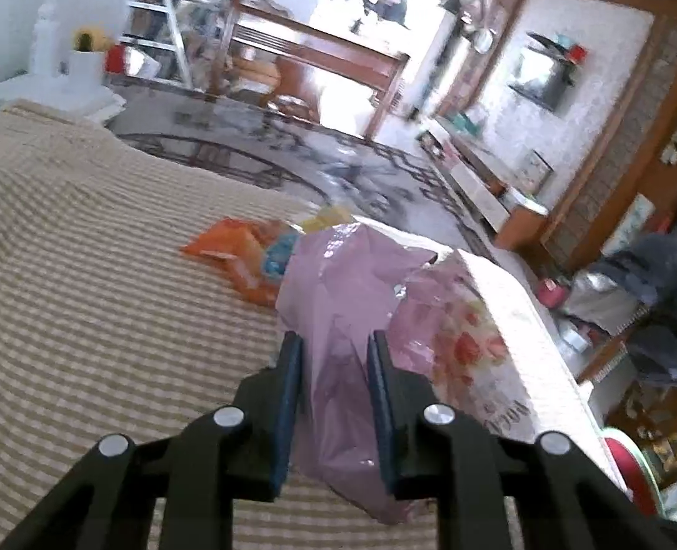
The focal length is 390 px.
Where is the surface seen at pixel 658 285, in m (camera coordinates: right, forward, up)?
(0.644, 0.576, -0.036)

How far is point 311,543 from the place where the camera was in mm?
183

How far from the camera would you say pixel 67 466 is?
155 mm

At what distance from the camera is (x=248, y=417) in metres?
0.080

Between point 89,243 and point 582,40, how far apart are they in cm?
362.6

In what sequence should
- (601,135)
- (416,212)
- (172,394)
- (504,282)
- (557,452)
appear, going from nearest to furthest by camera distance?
(557,452), (172,394), (504,282), (416,212), (601,135)

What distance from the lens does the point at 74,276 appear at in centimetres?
25.1

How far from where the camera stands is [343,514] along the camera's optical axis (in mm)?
205

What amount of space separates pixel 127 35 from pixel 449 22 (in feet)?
15.914

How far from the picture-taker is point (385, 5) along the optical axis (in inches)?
171.73

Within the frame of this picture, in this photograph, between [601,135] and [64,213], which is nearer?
[64,213]

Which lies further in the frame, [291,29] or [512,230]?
[512,230]

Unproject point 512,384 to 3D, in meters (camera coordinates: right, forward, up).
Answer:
(0.125, 0.249, -0.080)

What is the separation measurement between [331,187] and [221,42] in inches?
16.73

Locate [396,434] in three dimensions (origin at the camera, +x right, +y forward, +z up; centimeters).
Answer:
(1.2, 7.8, -3.5)

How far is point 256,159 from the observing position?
0.527 meters

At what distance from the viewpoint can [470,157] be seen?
3.160m

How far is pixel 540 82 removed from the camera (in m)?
2.781

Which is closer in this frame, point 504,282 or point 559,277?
point 504,282

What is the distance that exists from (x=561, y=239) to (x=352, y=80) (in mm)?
2312

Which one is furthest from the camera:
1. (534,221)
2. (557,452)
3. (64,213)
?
(534,221)

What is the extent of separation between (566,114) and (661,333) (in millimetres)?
2724

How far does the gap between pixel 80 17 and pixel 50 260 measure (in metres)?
0.780
